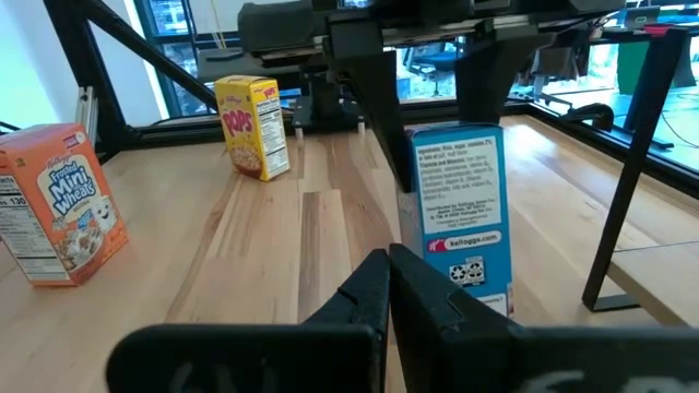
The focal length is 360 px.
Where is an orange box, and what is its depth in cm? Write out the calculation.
Location: (61, 224)
Endpoints: (22, 131), (83, 281)
Span in pixels = sqrt((83 - 22)**2 + (281 - 131)**2) = 162 px
Actual span ~ 12.9 cm
Distance = focal length * actual span / span in pixels = 360 * 12.9 / 162 = 28.7 cm
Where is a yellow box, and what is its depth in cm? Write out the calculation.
Location: (246, 93)
Endpoints: (243, 75), (261, 179)
Span in pixels = sqrt((261 - 243)**2 + (179 - 75)**2) = 106 px
Actual span ~ 12.8 cm
Distance = focal length * actual span / span in pixels = 360 * 12.8 / 106 = 43.5 cm
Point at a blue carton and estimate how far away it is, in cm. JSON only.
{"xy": [454, 227], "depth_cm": 17.0}
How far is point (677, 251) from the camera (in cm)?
23.1
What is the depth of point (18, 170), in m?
0.249
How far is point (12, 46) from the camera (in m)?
2.023
